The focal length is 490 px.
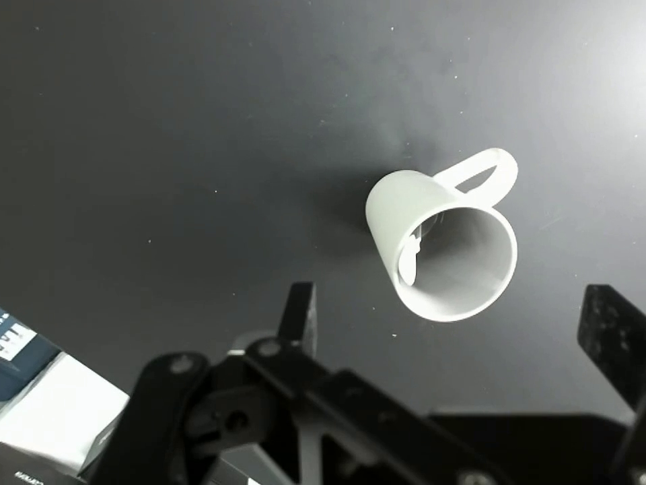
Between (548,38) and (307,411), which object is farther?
(548,38)

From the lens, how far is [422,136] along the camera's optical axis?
416mm

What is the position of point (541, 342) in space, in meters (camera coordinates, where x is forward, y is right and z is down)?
(0.514, 0.234, 0.107)

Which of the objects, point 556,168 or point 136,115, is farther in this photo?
point 556,168

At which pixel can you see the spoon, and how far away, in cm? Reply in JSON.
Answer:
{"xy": [408, 263], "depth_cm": 32.1}

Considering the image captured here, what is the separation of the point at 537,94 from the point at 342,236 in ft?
0.69

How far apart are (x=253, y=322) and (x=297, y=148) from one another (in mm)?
167

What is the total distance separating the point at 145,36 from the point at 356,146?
0.18 m

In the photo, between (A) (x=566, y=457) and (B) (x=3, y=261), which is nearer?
(A) (x=566, y=457)

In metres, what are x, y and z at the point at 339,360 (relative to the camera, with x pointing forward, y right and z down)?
(0.491, 0.017, 0.118)

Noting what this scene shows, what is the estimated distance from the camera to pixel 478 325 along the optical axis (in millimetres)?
495

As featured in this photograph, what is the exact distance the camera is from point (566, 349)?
0.52 m

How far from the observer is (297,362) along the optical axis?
0.365 feet

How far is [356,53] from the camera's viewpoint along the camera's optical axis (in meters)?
0.39

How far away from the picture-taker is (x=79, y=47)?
1.199 ft

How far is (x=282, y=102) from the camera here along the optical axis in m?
0.39

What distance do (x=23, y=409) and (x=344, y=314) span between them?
0.52 meters

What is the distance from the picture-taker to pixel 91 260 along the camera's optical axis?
16.64 inches

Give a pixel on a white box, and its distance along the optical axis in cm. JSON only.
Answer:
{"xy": [54, 411], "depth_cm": 71.6}
